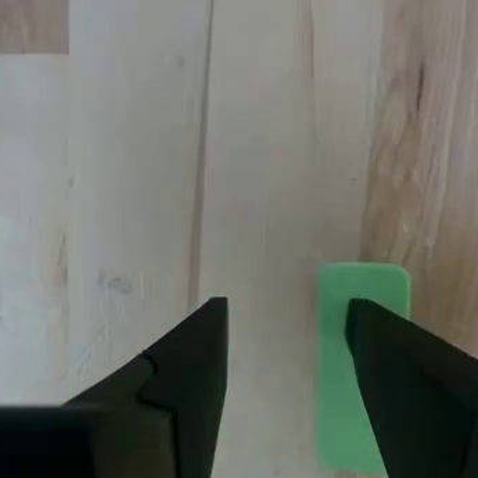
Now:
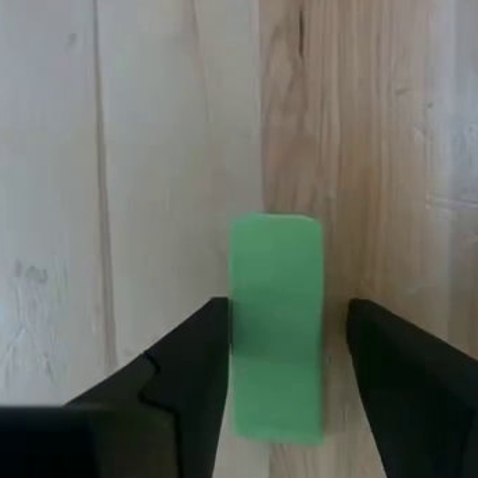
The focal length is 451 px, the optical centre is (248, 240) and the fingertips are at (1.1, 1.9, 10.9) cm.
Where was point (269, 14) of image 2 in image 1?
[389, 64]
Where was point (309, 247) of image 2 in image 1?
[397, 294]
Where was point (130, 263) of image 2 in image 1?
[219, 287]
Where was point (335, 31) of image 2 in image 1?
[455, 86]
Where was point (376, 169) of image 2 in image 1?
[476, 225]
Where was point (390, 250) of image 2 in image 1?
out of view
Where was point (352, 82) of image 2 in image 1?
[465, 139]
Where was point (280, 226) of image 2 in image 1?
[368, 273]
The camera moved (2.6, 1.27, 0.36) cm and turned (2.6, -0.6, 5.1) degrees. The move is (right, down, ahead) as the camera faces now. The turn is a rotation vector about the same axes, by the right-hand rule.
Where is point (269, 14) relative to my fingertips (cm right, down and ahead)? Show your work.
Match in image 1: (389, 64)
Lens distortion: small
Without the rotation = (389, 64) rotated by (-2.6, 0.6, -5.1) degrees = (377, 75)
Disparity in x = 377 - 269 = 108 px
Pixels from centre = 377 - 248 = 129 px
Depth = (focal length × move right - pixels from centre × move ahead) / disparity = (451 × 2.6 - 129 × 0.36) / 108 = (1172.6 - 46.44) / 108 = 1126.16 / 108 = 10.4 cm
Right of the camera = (x - centre x) × depth / focal length = (269 - 248) × 10.4 / 451 = 0.5 cm
Down from the camera = (y - centre y) × depth / focal length = (14 - 240) × 10.4 / 451 = -5.2 cm
Offset = (right, down, depth) - fingertips = (0.5, -5.2, 10.4) - (1.1, 1.9, 10.9) = (-0.6, -7.1, -0.5) cm
If I closed now, would that point be between the fingertips? no
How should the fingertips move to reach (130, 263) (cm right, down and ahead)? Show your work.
Match in image 1: (219, 287)
Lens distortion: small
Without the rotation = (219, 287) rotated by (-2.6, 0.6, -5.1) degrees = (229, 310)
Disparity in x = 229 - 130 = 99 px
Pixels from centre = 229 - 248 = -19 px
Depth = (focal length × move right - pixels from centre × move ahead) / disparity = (451 × 2.6 - (-19) × 0.36) / 99 = (1172.6 - (-6.84)) / 99 = 1179.44 / 99 = 11.9 cm
Right of the camera = (x - centre x) × depth / focal length = (130 - 248) × 11.9 / 451 = -3.1 cm
Down from the camera = (y - centre y) × depth / focal length = (263 - 240) × 11.9 / 451 = 0.6 cm
Offset = (right, down, depth) - fingertips = (-3.1, 0.6, 11.9) - (1.1, 1.9, 10.9) = (-4.2, -1.3, 1.0) cm
If I closed now, would that point be between the fingertips? maybe
